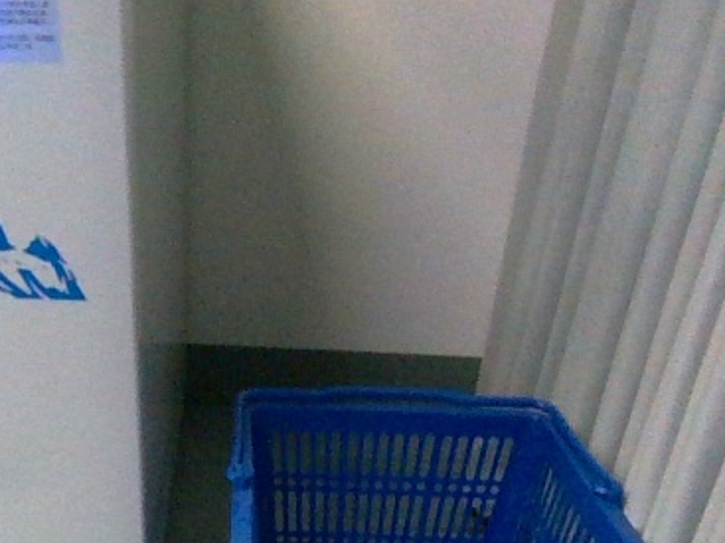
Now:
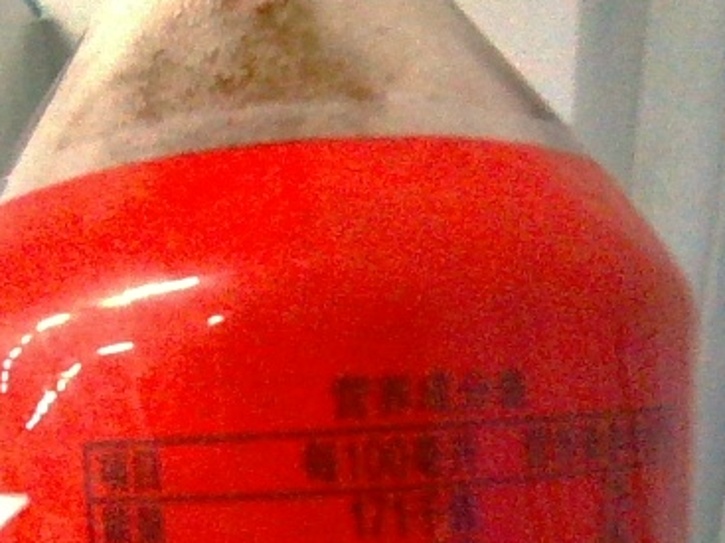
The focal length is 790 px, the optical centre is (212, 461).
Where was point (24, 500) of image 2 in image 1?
out of view
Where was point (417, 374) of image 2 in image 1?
out of view
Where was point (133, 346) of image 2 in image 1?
out of view
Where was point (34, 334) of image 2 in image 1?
out of view
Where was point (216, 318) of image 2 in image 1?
out of view
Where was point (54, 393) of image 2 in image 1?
out of view
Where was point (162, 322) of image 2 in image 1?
out of view
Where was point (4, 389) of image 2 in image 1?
out of view
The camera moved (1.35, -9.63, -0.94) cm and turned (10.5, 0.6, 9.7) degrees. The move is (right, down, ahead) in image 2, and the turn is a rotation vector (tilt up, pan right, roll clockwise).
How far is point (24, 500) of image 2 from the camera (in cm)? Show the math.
Match in image 1: out of view, so can't triangulate
Estimated depth: about 6.1 cm
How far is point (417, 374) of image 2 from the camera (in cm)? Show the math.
Match in image 1: out of view, so can't triangulate
Estimated depth: about 5.6 cm
